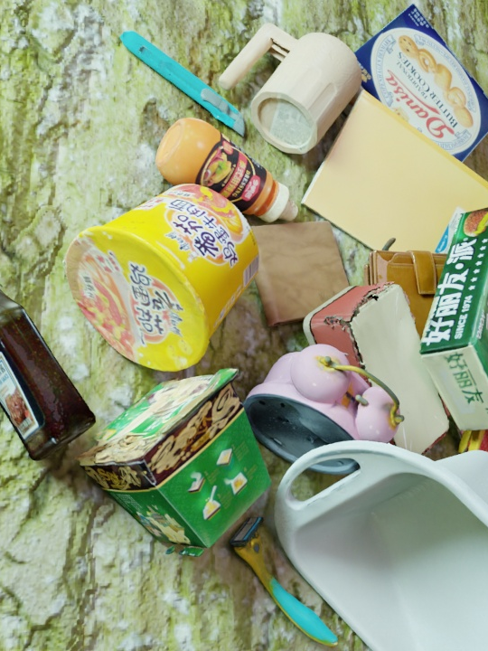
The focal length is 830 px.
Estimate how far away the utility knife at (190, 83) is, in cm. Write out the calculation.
Opposite edges: (123, 33), (245, 128)
Actual size across the line of sight: about 15.6 cm
Size in the image = sqrt((245 - 123)^2 + (128 - 33)^2) = 155 px
Depth = focal length * actual size / size in the image = 830 * 15.6 / 155 = 83.5 cm
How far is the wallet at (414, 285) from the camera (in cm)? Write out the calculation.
Opposite edges: (419, 250), (419, 335)
Actual size across the line of sight: about 9.2 cm
Size in the image = 335 - 250 = 85 px
Depth = focal length * actual size / size in the image = 830 * 9.2 / 85 = 89.8 cm
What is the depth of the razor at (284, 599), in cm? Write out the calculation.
Opposite edges: (248, 518), (329, 646)
Actual size across the line of sight: about 13.2 cm
Size in the image = sqrt((329 - 248)^2 + (646 - 518)^2) = 151 px
Depth = focal length * actual size / size in the image = 830 * 13.2 / 151 = 72.6 cm
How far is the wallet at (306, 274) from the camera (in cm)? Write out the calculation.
Opposite edges: (300, 222), (300, 321)
Actual size across the line of sight: about 10.0 cm
Size in the image = 321 - 222 = 99 px
Depth = focal length * actual size / size in the image = 830 * 10.0 / 99 = 83.8 cm
